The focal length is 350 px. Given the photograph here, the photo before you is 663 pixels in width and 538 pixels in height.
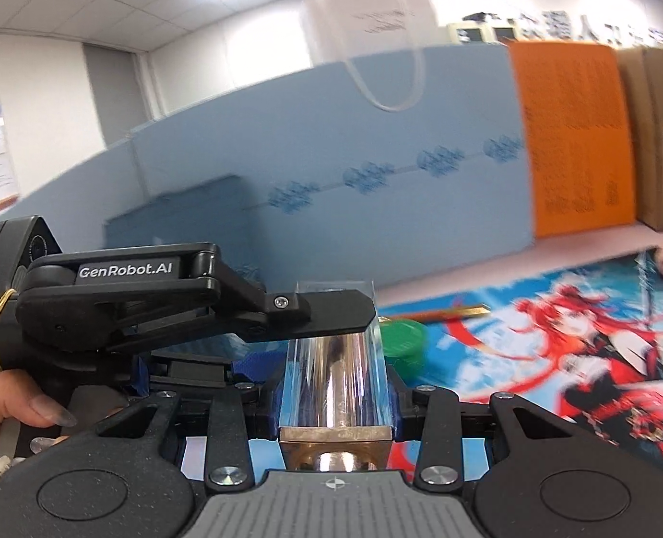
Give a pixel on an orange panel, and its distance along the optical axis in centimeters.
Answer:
(576, 136), 38.9 centimeters

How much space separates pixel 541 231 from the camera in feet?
1.466

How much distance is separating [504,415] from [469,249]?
38.2cm

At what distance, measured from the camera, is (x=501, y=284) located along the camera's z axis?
37.2 cm

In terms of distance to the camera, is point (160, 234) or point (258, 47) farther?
point (258, 47)

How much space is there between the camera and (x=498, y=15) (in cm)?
282.3

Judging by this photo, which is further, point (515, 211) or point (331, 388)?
point (515, 211)

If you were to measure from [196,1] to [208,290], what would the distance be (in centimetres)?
384.2

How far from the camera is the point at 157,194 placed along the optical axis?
1.248 ft

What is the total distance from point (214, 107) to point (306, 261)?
0.210 metres

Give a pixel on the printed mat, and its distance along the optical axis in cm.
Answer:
(562, 333), 26.4 cm

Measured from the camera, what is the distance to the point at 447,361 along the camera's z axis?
281 mm

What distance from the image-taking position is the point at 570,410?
0.627ft

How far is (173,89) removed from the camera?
3615 millimetres

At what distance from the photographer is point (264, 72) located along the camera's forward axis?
3535 mm

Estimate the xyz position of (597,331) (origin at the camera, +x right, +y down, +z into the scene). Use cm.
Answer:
(23.3, 5.1, 24.8)

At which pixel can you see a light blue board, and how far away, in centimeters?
(346, 160), 38.1 centimeters

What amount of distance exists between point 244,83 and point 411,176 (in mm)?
3921

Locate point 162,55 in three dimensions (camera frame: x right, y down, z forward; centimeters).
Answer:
(-203.7, -262.4, 345.4)

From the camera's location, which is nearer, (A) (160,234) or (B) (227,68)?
(A) (160,234)
